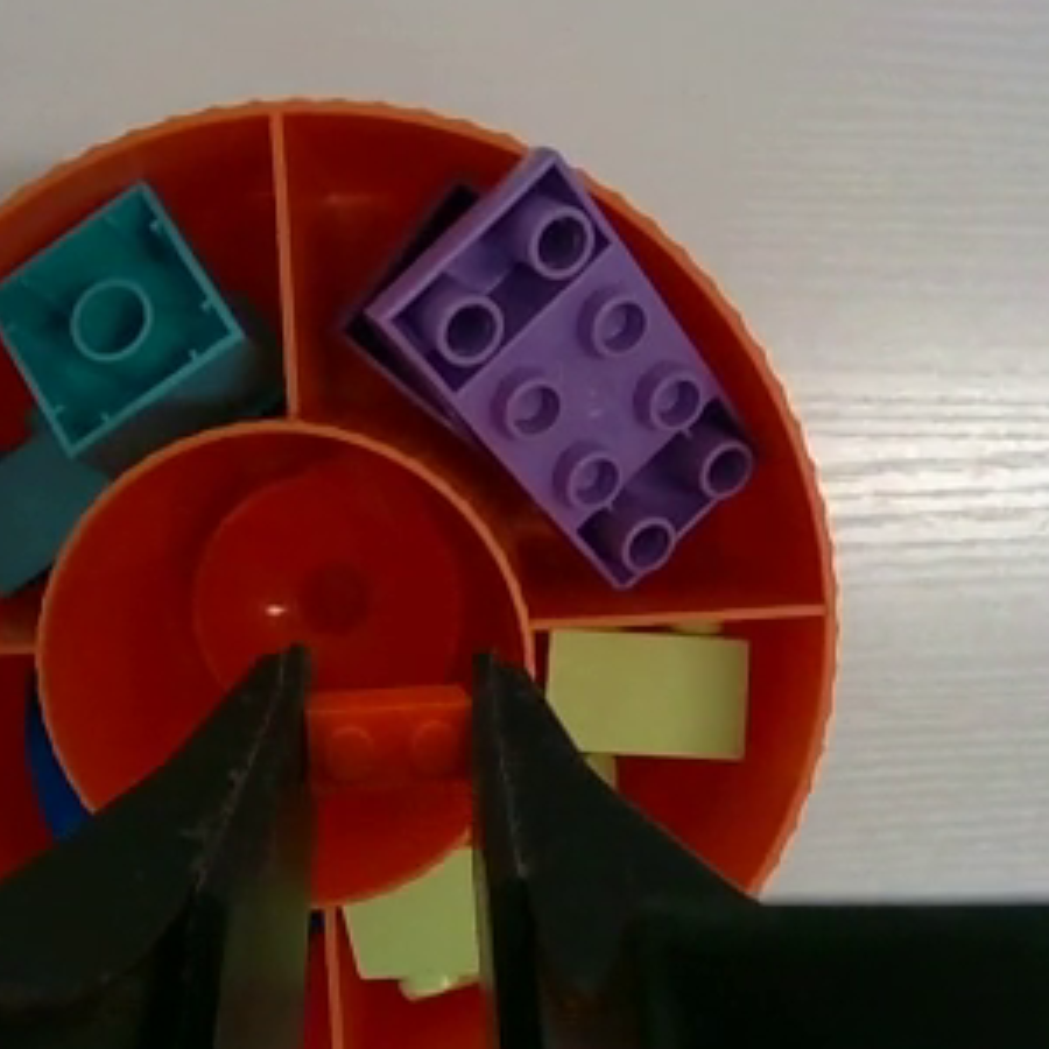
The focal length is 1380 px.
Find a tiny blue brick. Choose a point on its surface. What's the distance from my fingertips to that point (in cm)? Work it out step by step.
Where the fingertips would meet: at (395, 687), depth ~ 14.9 cm
Tiny blue brick: at (131, 347), depth ~ 20.4 cm
Ahead = object depth - fingertip depth = 20.4 - 14.9 = 5.5 cm
Right of the fingertips ~ -4.2 cm
Down from the fingertips ~ -4.3 cm
Distance = sqrt(ahead**2 + right**2 + down**2) = sqrt(5.5**2 + (-4.2)**2 + (-4.3)**2) = 8.1 cm
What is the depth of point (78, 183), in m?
0.194
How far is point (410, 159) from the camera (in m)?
0.202
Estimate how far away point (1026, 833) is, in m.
0.290
